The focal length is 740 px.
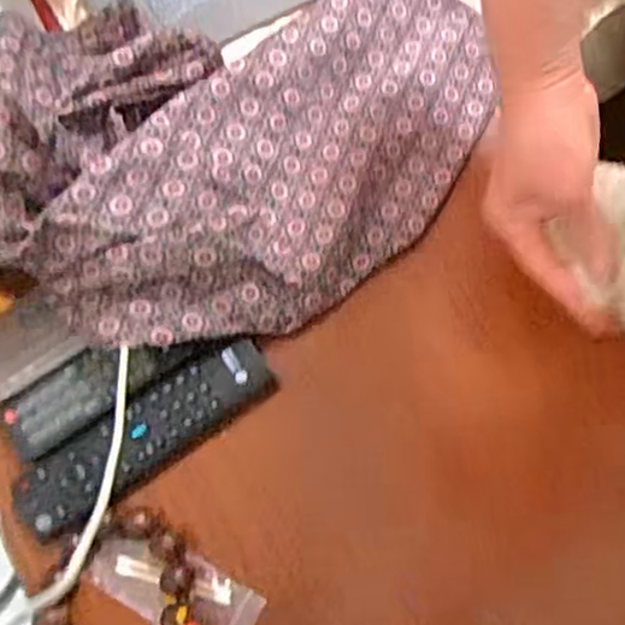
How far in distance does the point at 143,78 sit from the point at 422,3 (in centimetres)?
19.3

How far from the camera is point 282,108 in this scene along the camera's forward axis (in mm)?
481

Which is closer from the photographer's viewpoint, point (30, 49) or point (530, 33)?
point (530, 33)

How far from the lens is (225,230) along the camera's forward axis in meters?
0.46

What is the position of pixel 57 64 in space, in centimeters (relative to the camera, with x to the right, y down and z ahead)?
(-15.8, -16.2, 50.6)

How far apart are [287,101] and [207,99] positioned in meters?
0.05

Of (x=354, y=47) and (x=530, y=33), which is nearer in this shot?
(x=530, y=33)

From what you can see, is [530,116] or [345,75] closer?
[530,116]

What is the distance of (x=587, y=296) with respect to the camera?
39.2 centimetres

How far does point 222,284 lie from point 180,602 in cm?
17.8

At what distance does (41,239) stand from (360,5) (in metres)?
0.25

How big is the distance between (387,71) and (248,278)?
174 millimetres

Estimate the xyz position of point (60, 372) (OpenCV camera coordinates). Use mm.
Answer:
(-147, 34, 494)

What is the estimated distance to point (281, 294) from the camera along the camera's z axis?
0.47 m

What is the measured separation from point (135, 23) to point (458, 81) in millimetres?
218

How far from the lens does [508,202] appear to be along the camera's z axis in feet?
1.28

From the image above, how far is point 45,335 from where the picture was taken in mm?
488

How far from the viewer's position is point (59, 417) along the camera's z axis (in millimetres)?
488

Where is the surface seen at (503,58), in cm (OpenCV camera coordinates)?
(10.0, -13.3, 36.6)

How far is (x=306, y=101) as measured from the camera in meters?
0.49

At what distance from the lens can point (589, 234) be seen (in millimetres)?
393
